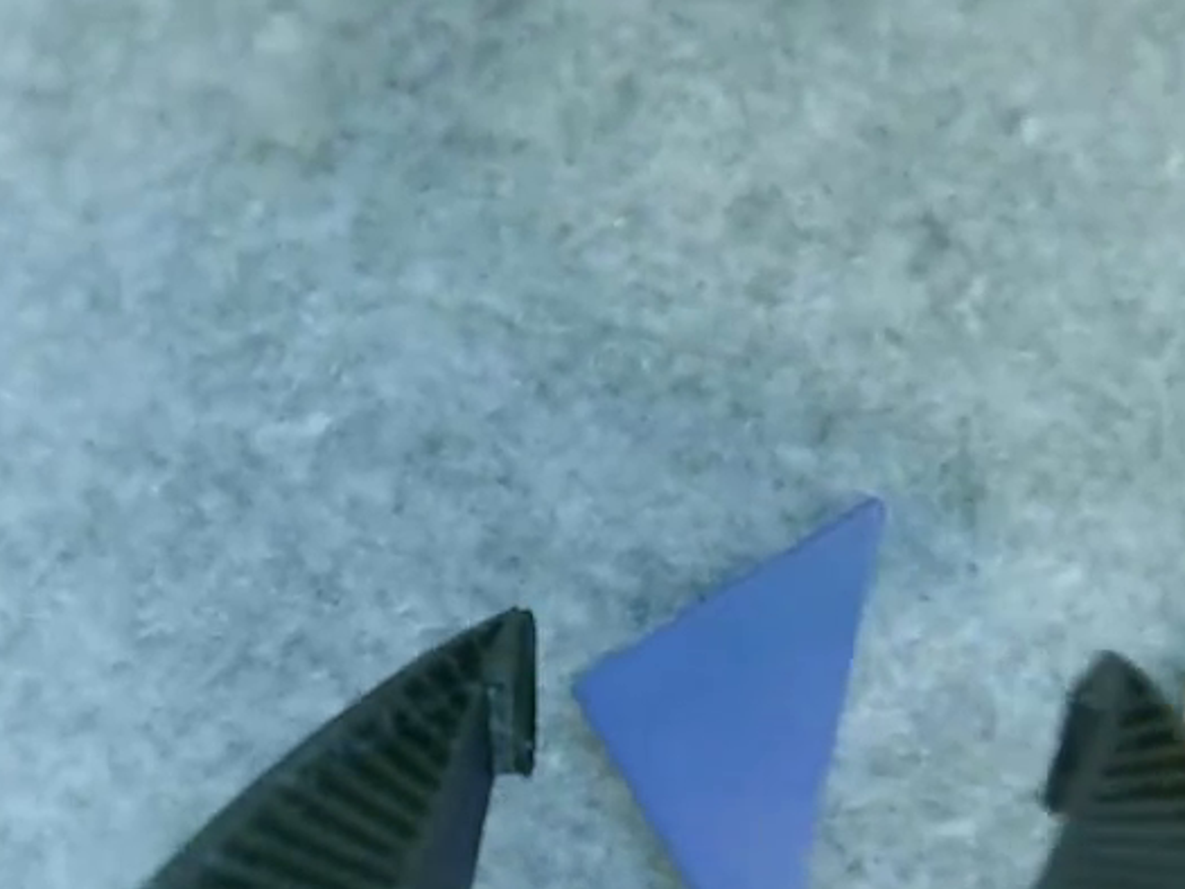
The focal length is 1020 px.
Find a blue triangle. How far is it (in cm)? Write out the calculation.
Pixel: (716, 711)
Opposite edges: (576, 694), (830, 748)
Span in pixels = √((830 − 576)² + (748 − 694)²) = 260 px
Physical span ≈ 3.4 cm
Distance = focal length × physical span ÷ span in pixels = 1020 × 3.4 ÷ 260 = 13.3 cm
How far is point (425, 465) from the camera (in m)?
0.15
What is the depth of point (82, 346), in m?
0.16
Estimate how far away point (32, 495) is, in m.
0.15
